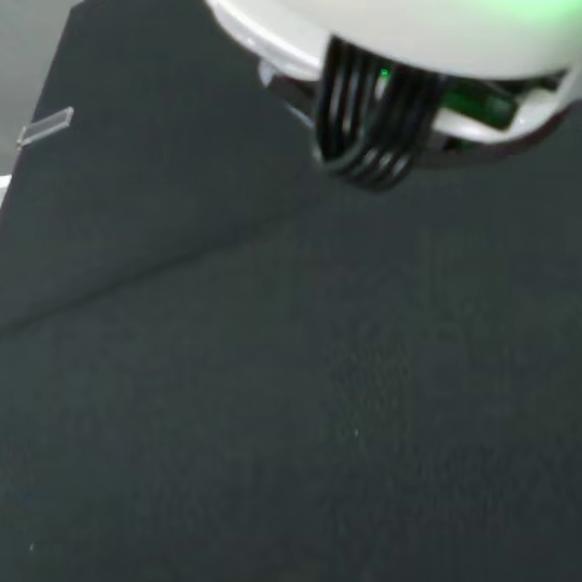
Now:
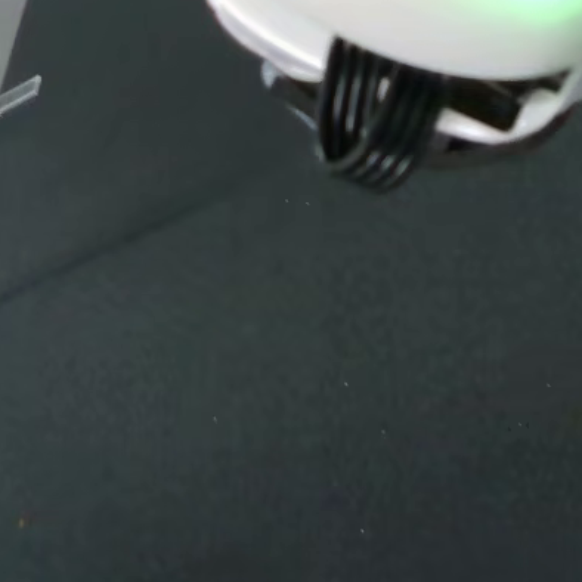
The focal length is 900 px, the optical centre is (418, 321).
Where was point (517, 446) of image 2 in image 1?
[519, 505]
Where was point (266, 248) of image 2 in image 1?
[284, 293]
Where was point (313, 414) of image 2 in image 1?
[322, 459]
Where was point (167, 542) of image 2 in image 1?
[173, 577]
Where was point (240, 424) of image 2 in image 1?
[250, 464]
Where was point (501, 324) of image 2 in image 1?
[509, 383]
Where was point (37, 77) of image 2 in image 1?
[69, 109]
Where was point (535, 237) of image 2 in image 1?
[546, 300]
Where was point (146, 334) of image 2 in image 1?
[163, 369]
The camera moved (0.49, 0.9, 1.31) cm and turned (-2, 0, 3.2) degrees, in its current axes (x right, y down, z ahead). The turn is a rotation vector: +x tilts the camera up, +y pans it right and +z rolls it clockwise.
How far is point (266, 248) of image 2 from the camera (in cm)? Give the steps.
Same point in image 1: (284, 293)
Lens distortion: small
Without the rotation = (284, 293) rotated by (2, 0, -3.2) degrees = (282, 269)
Shift in y = 269 - 248 = 21 px
Pixels from centre = 269 - 321 = -52 px
Depth = (focal length * move down - pixels from centre * move ahead) / shift = (900 * 0.9 - (-52) * 1.31) / 21 = (810 - (-68.12)) / 21 = 878.12 / 21 = 41.8 cm
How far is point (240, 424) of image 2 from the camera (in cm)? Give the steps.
Same point in image 1: (250, 464)
Lens distortion: small
Without the rotation = (250, 464) rotated by (2, 0, -3.2) degrees = (258, 441)
Shift in x = 258 - 240 = 18 px
Pixels from centre = 258 - 418 = -160 px
Depth = (focal length * move right - pixels from centre * move ahead) / shift = (900 * 0.49 - (-160) * 1.31) / 18 = (441 - (-209.6)) / 18 = 650.6 / 18 = 36.1 cm
